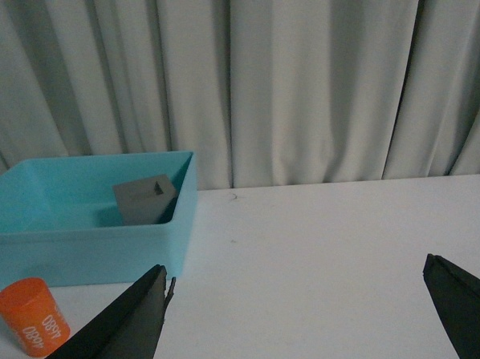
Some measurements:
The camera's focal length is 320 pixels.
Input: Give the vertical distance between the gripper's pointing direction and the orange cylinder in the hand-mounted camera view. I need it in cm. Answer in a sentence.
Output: On the wrist cam picture, the orange cylinder is away from where the fingers aim, vertically, by 19.8 centimeters down.
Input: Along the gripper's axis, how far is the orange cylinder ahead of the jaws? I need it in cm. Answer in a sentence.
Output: Along where the gripper points, the separation between its tips and the orange cylinder is 14.8 centimeters.
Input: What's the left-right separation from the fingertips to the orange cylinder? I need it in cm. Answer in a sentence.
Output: The lateral shift required before the jaws line up with the orange cylinder is 24.5 centimeters to the left.
